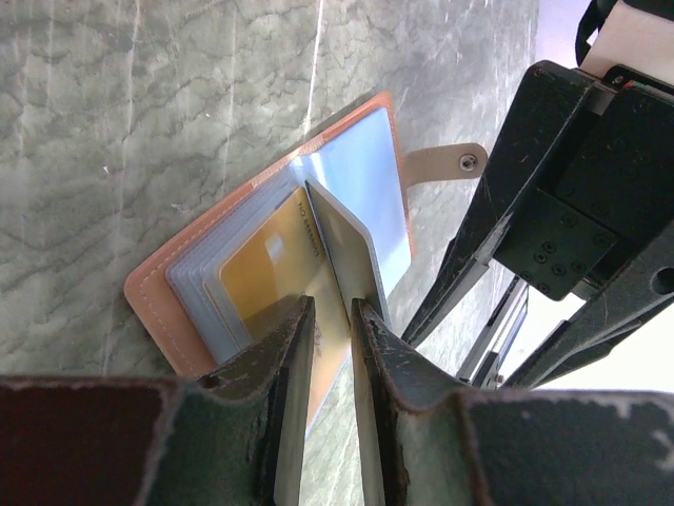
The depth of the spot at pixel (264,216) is 13.9 cm.
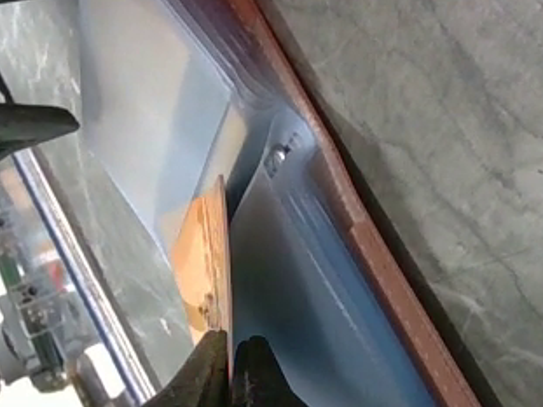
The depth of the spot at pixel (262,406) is 9.7 cm.
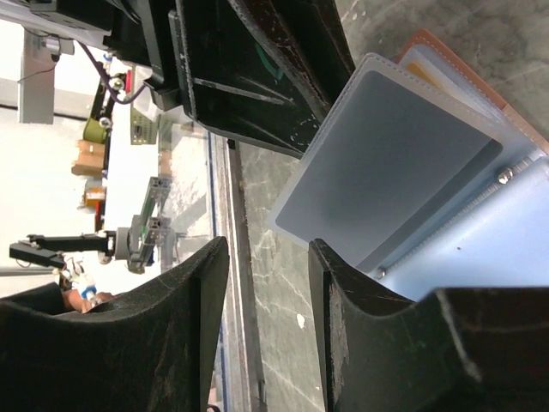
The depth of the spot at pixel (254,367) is 31.1 cm.
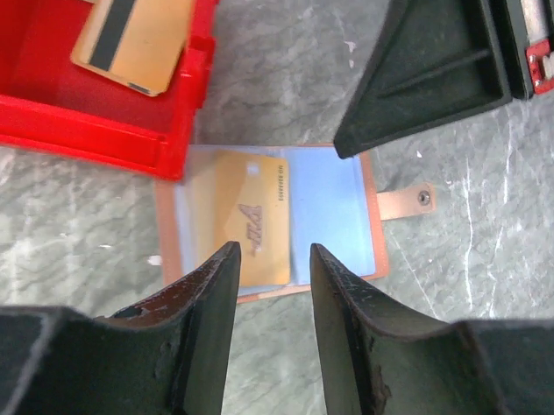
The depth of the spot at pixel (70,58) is 21.7 cm.
